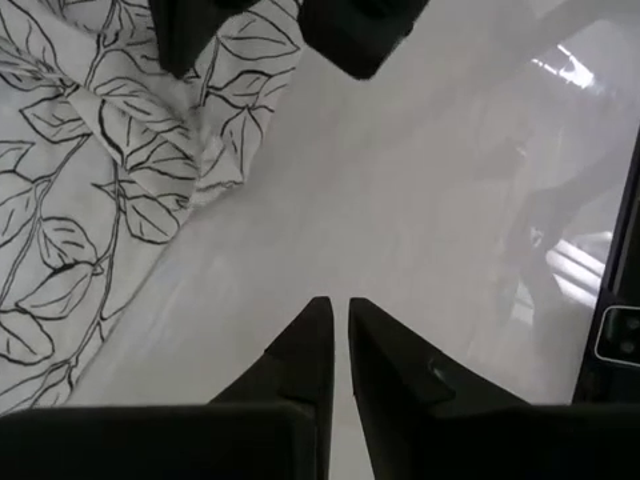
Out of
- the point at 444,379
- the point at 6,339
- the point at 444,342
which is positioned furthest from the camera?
the point at 444,342

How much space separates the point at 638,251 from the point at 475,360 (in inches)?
7.87

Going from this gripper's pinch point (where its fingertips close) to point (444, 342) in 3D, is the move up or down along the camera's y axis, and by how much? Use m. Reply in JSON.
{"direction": "down", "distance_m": 0.052}

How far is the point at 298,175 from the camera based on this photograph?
0.930 feet

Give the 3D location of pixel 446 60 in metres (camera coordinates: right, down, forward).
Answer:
(0.099, -0.142, 0.348)

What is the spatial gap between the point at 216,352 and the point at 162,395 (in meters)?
0.037

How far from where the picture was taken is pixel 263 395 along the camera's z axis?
6.0cm

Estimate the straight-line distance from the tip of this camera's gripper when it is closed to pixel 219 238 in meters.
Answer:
0.164

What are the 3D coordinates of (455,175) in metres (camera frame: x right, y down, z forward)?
(0.102, -0.049, 0.333)

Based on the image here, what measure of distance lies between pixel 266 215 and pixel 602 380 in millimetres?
298

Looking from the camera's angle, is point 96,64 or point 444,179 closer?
point 96,64

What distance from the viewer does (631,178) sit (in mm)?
408

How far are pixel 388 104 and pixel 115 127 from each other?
189mm

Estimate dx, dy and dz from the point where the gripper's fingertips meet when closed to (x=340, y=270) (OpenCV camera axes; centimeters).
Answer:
(0.8, -0.1, 17.5)

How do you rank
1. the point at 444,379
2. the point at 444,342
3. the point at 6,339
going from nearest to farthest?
the point at 444,379 → the point at 6,339 → the point at 444,342

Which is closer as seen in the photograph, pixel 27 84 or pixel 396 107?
pixel 27 84

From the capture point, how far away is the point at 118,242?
0.231 meters

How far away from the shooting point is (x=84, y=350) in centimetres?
22.0

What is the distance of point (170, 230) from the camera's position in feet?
0.801

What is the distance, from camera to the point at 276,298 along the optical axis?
0.870 feet

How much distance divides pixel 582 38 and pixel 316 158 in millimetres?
307

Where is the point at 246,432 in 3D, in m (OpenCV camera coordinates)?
(-0.006, 0.016, 0.035)

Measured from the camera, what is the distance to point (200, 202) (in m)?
0.255

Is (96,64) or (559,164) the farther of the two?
(559,164)

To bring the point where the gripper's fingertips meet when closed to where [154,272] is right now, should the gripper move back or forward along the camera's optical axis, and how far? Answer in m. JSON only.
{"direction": "forward", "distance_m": 0.131}

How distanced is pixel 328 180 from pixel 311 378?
234 mm

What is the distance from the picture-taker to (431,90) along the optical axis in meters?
0.338
